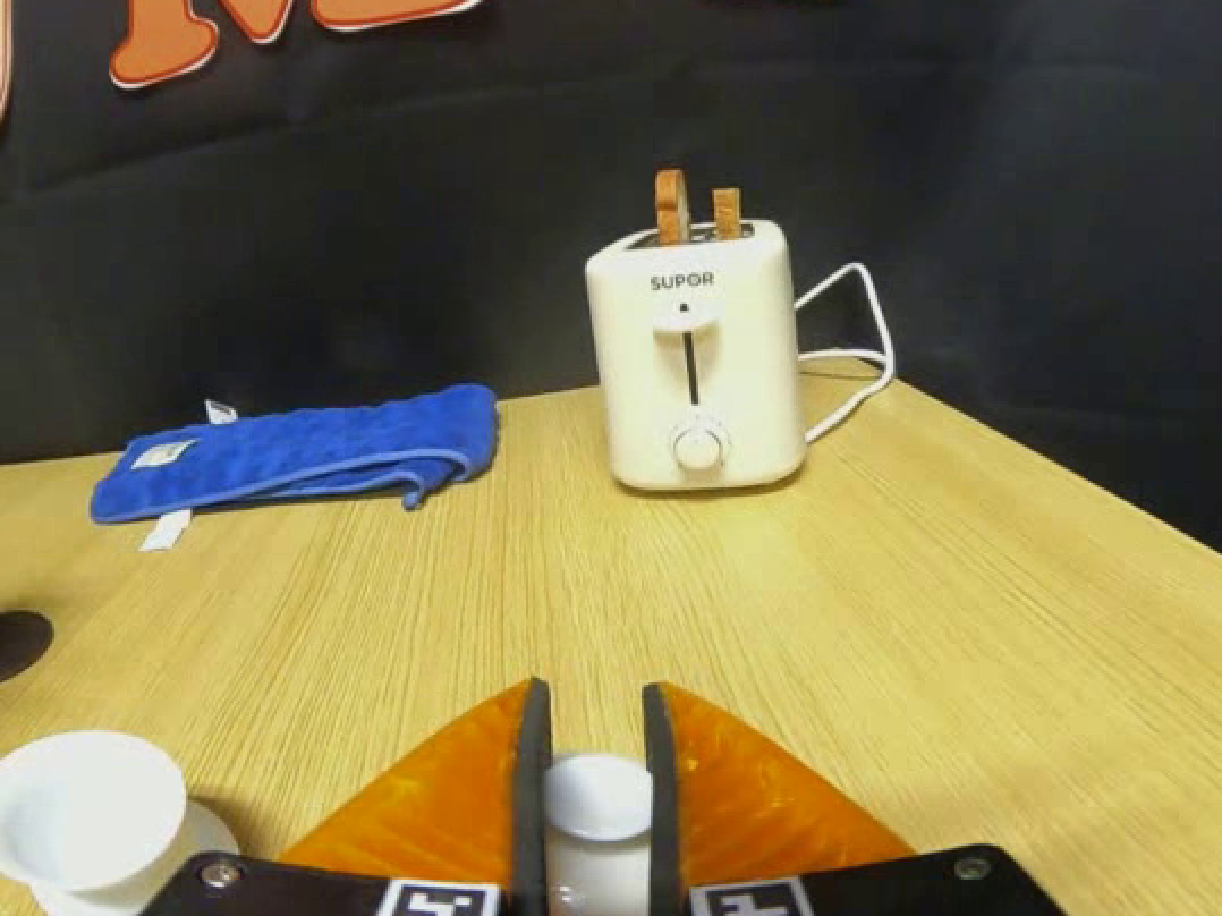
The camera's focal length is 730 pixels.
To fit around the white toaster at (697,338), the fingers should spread 5 in.
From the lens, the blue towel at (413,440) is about 21 in away.
